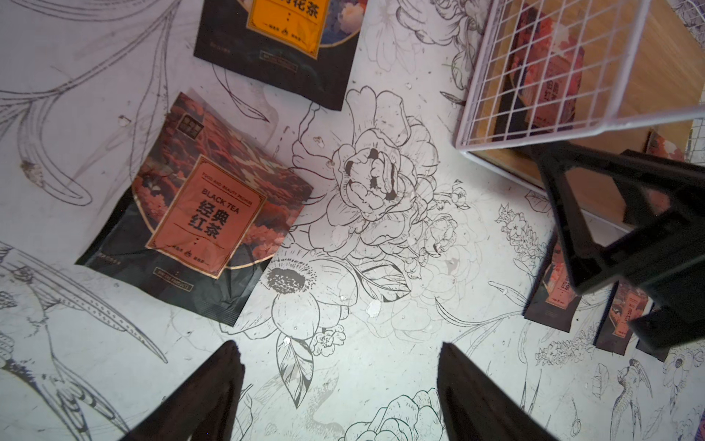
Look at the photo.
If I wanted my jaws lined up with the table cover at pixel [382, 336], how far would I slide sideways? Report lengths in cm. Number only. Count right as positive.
+3.0
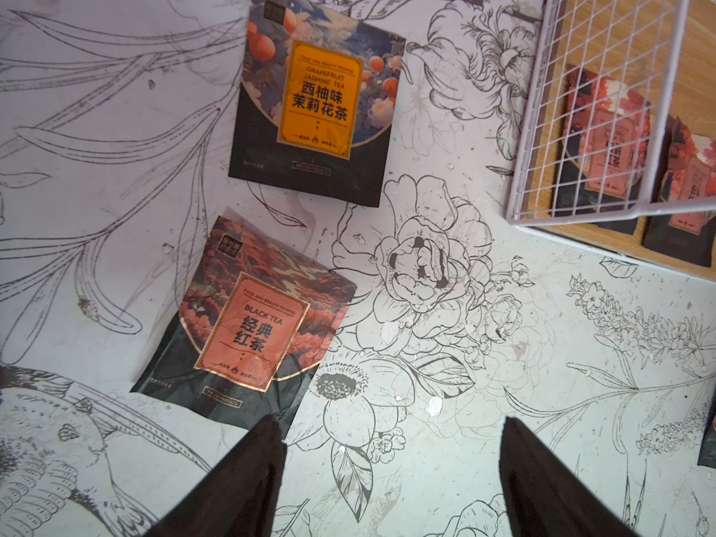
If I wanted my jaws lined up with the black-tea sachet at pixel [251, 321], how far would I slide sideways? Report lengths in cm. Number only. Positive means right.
-7.2
